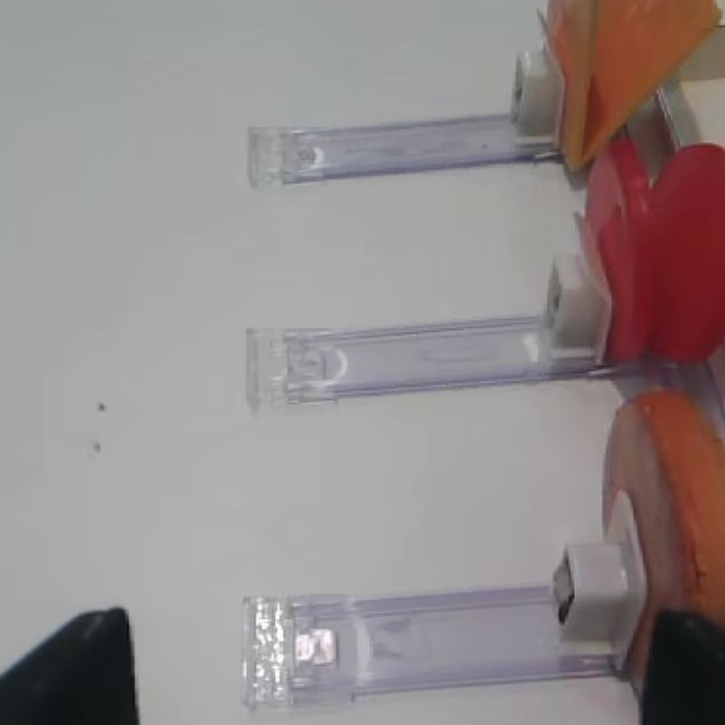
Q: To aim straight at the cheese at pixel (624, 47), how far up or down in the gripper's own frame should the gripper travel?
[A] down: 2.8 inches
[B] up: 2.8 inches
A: [B]
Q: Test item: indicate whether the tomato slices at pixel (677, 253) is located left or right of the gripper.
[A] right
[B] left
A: [A]
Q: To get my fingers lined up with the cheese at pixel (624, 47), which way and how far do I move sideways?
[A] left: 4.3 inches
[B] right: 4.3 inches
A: [B]
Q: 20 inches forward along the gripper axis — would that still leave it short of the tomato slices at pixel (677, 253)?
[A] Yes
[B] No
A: [B]
